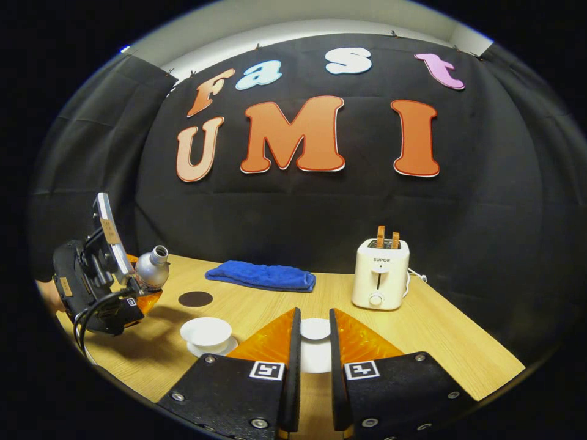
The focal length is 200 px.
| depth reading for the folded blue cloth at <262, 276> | 0.576 m |
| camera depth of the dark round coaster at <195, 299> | 0.440 m |
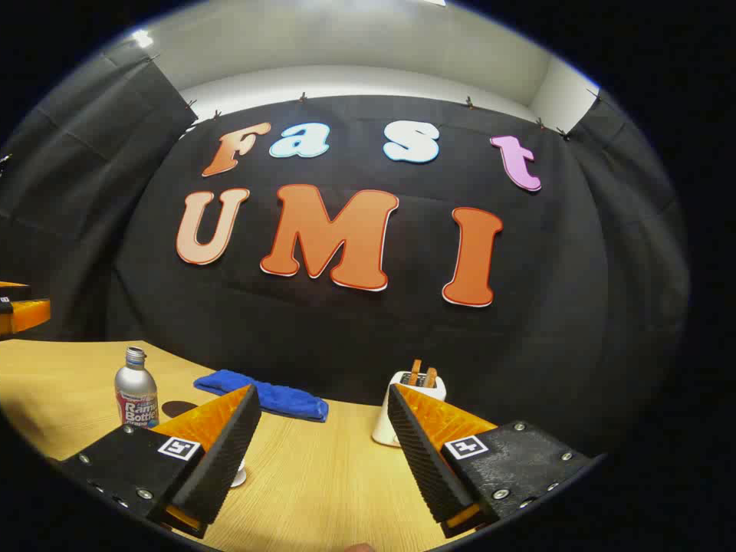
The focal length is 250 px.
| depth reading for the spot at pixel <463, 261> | 0.591 m |
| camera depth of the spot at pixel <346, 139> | 0.762 m |
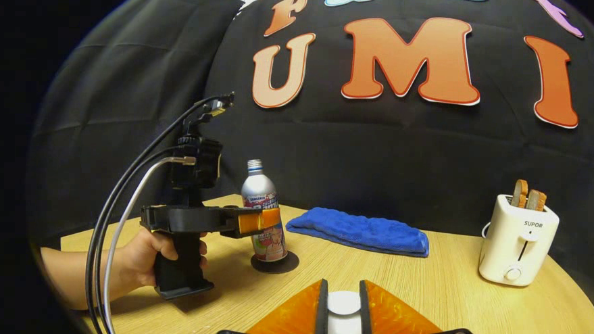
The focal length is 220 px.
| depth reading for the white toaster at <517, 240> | 0.176 m |
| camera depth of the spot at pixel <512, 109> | 0.281 m |
